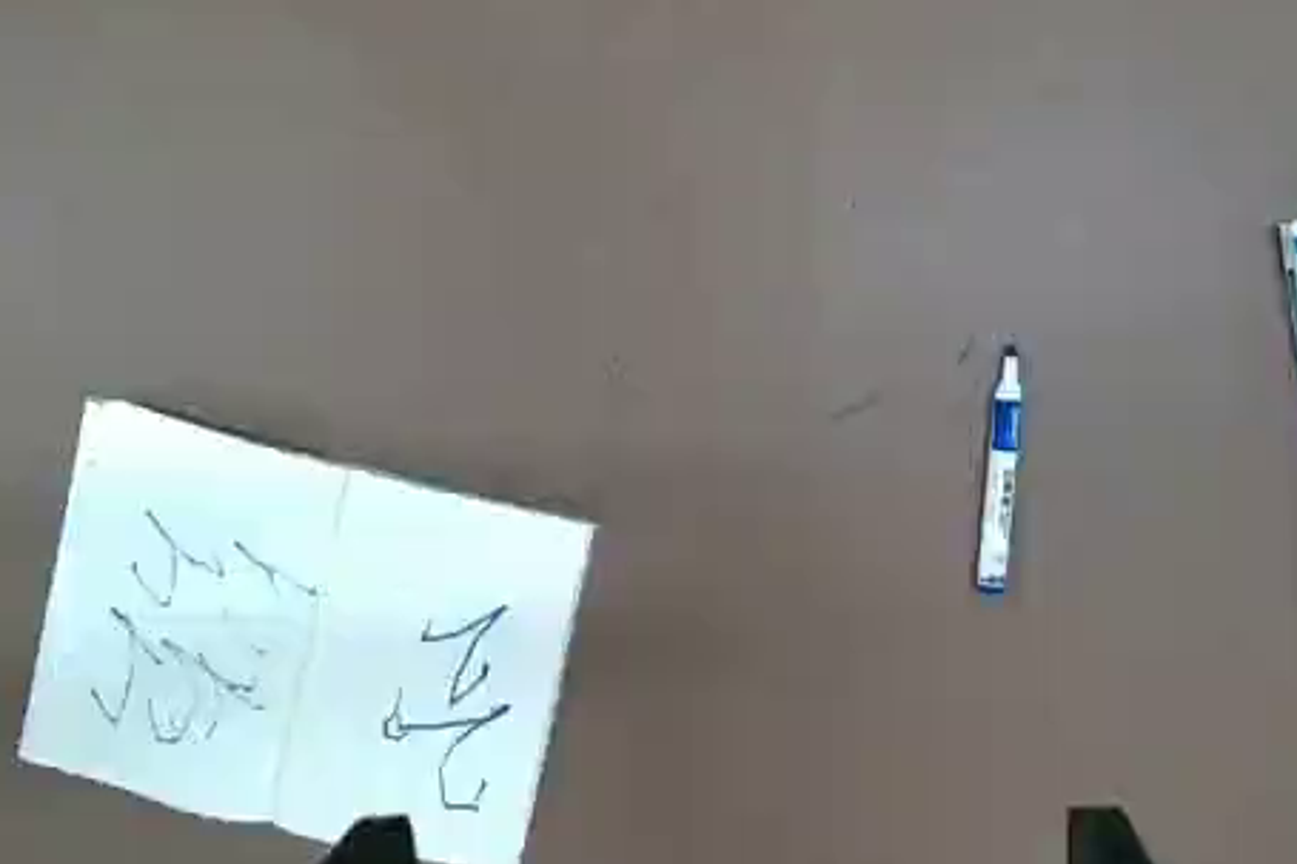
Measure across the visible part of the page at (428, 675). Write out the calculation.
Real span ≈ 13.2 cm
Edges: (323, 651), (554, 704)
Span in the image = √((554 - 323)² + (704 - 651)²) = 237 px
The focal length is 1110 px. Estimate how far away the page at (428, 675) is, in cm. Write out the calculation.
Distance = focal length × real span / span in the image = 1110 × 13.2 / 237 = 61.8 cm
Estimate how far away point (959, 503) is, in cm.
61.4
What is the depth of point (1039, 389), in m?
0.608
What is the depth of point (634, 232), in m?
0.603
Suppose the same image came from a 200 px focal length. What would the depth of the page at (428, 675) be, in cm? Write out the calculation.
Distance = focal length × real span / span in the image = 200 × 13.2 / 237 = 11.1 cm
